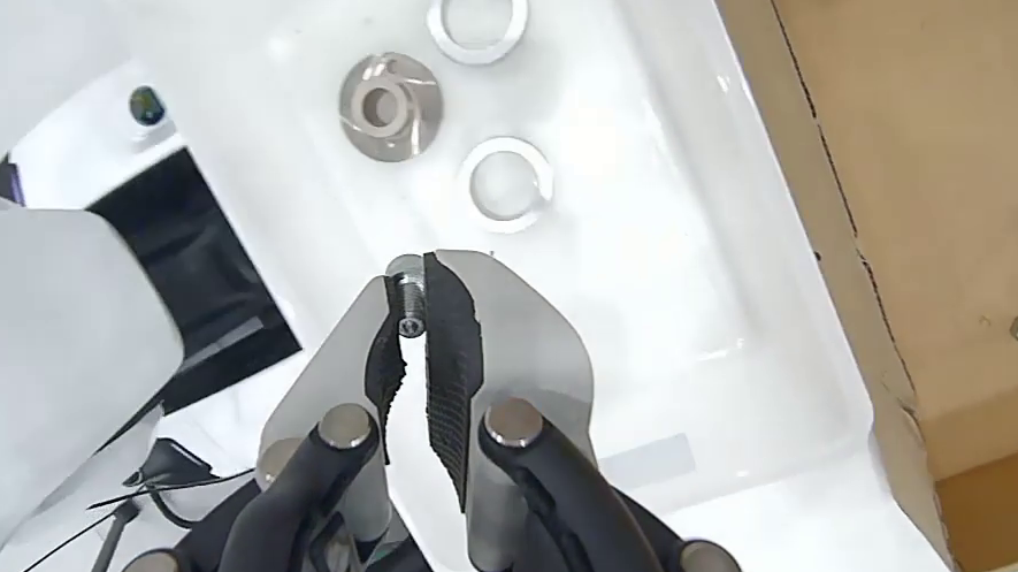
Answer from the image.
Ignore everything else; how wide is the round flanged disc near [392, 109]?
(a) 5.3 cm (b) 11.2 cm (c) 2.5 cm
a

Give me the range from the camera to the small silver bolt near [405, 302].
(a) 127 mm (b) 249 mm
a

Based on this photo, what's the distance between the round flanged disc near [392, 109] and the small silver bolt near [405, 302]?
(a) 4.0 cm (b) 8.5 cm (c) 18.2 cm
c

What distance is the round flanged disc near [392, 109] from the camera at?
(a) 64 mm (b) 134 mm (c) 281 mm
c

